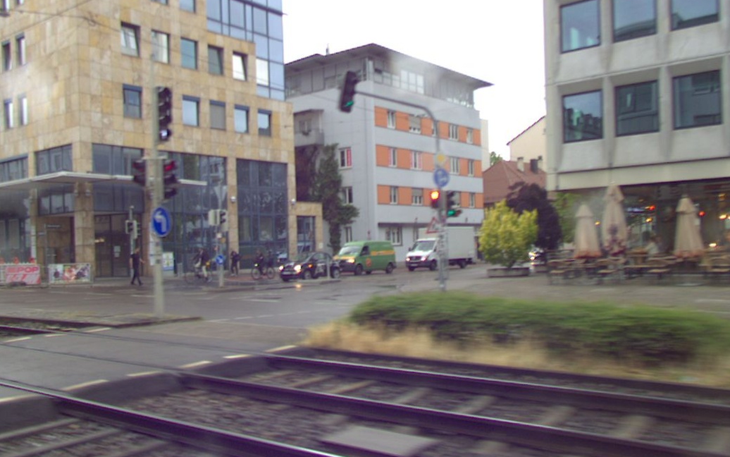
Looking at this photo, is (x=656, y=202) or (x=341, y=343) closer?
(x=341, y=343)

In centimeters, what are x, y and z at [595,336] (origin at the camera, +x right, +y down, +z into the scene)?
(255, 118, 816)

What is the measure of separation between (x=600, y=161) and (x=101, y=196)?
2419 cm

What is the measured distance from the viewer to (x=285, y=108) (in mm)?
47722

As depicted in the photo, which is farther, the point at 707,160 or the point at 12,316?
the point at 707,160

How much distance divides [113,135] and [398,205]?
2835cm

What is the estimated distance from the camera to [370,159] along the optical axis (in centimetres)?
5654

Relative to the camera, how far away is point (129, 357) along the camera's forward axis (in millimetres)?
9354

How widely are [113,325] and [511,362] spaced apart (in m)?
7.77

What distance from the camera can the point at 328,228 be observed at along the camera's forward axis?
59.0m

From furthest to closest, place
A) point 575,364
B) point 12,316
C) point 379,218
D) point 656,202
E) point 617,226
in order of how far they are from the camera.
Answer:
1. point 379,218
2. point 656,202
3. point 617,226
4. point 12,316
5. point 575,364

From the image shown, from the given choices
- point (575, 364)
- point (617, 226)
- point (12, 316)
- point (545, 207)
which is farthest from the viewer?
point (545, 207)

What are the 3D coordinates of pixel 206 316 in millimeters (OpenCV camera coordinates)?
(-3875, 2068, 16744)

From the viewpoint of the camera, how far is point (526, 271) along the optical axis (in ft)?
99.1

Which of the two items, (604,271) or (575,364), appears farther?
(604,271)

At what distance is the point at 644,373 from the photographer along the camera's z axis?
7.81 m

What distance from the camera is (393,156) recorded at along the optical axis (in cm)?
6012

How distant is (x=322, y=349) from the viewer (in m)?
9.75

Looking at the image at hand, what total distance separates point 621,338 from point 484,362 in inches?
59.9

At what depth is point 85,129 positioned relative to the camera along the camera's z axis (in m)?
34.9

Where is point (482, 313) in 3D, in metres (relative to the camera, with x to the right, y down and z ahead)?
(1.46, 1.05, 9.03)

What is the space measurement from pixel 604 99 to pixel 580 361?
20.2 metres

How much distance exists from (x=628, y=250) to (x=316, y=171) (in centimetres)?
3798
